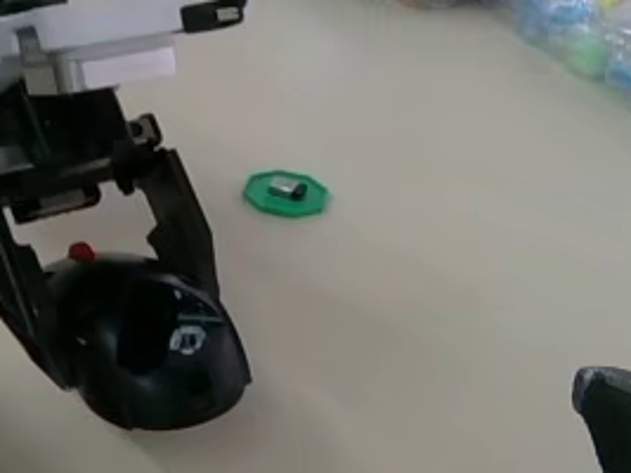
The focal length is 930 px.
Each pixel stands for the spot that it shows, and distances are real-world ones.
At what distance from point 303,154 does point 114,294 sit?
0.889 ft

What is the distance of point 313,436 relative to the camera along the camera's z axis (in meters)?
0.360

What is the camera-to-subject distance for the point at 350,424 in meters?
0.369

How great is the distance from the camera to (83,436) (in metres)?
0.339

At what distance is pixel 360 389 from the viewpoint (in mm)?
389

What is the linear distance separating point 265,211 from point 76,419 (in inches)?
7.60

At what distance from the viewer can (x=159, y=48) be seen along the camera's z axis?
29.2 cm

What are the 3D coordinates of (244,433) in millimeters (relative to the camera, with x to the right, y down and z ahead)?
(-29, 78, 354)

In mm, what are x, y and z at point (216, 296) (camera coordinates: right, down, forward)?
(-39, 23, 348)

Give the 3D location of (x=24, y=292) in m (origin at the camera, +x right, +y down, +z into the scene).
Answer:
(-0.101, 0.019, 0.306)

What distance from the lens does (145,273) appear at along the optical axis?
332 mm

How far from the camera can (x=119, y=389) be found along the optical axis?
312 millimetres

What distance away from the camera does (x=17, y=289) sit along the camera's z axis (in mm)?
306

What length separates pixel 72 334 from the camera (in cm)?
31.8
